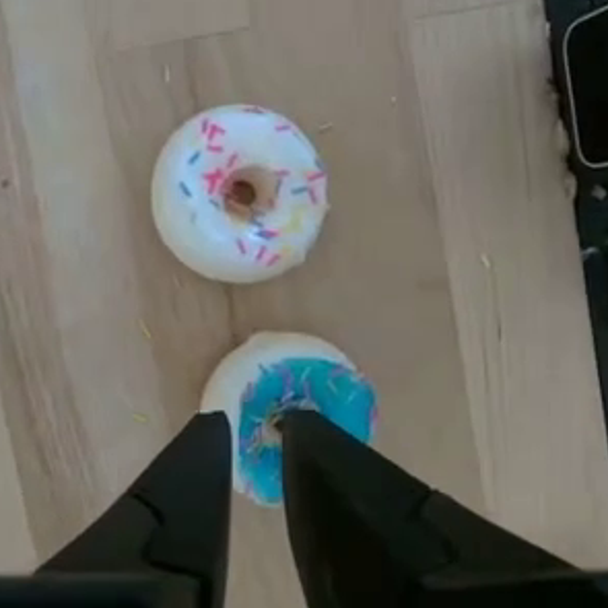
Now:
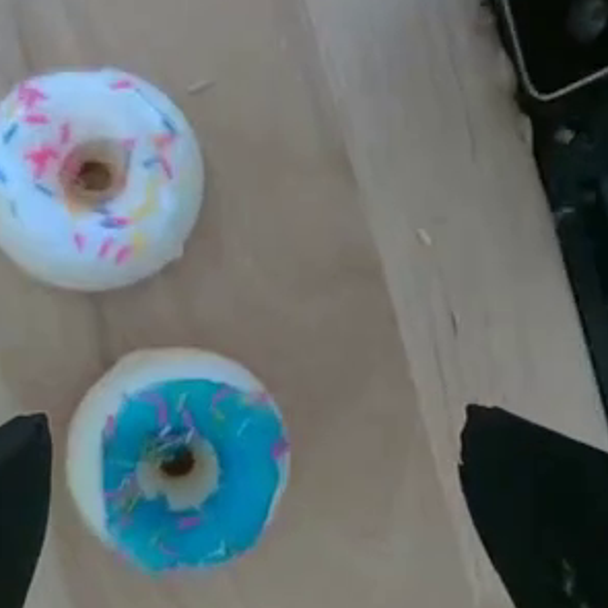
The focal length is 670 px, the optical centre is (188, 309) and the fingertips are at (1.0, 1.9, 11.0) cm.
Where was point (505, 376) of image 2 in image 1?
[533, 374]
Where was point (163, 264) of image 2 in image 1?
[290, 267]
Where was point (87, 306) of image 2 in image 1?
[221, 293]
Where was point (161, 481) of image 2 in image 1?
[275, 433]
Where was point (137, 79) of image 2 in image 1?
[289, 121]
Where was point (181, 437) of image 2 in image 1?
[296, 402]
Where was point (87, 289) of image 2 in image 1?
[236, 282]
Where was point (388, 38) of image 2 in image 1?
[474, 100]
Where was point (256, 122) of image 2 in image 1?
[368, 159]
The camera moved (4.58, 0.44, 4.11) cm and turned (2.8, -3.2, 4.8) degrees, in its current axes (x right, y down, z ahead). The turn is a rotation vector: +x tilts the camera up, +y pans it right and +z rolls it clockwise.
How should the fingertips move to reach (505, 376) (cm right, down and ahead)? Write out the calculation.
Match in image 1: (533, 374)
Lens distortion: small
Corrected for the turn = (533, 374) rotated by (-2.8, 3.2, -4.8) degrees = (590, 378)
Disparity in x = 590 − 505 = 85 px
Pixels from centre = 590 − 188 = 402 px
Depth = (focal length × move right − pixels from centre × move ahead) ÷ disparity = (670 × 4.58 − 402 × 4.11) ÷ 85 = (3068.6 − 1652.22) ÷ 85 = 1416.38 ÷ 85 = 16.7 cm
Right of the camera = (x − centre x) × depth ÷ focal length = (505 − 188) × 16.7 ÷ 670 = 7.9 cm
Down from the camera = (y − centre y) × depth ÷ focal length = (376 − 309) × 16.7 ÷ 670 = 1.7 cm
Offset = (right, down, depth) − fingertips = (7.9, 1.7, 16.7) − (1.0, 1.9, 11.0) = (6.9, -0.2, 5.7) cm
Would closing now pinch that exact spot? no
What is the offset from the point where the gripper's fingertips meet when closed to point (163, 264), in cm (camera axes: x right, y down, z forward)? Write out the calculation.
Match in image 1: (290, 267)
Lens distortion: small
Corrected for the turn = (290, 267) rotated by (-2.8, 3.2, -4.8) degrees = (326, 289)
Disparity in x = 326 − 163 = 163 px
Pixels from centre = 326 − 188 = 138 px
Depth = (focal length × move right − pixels from centre × move ahead) ÷ disparity = (670 × 4.58 − 138 × 4.11) ÷ 163 = (3068.6 − 567.18) ÷ 163 = 2501.42 ÷ 163 = 15.3 cm
Right of the camera = (x − centre x) × depth ÷ focal length = (163 − 188) × 15.3 ÷ 670 = -0.6 cm
Down from the camera = (y − centre y) × depth ÷ focal length = (264 − 309) × 15.3 ÷ 670 = -1.0 cm
Offset = (right, down, depth) − fingertips = (-0.6, -1.0, 15.3) − (1.0, 1.9, 11.0) = (-1.6, -2.9, 4.3) cm
Would closing now pinch that exact spot? no
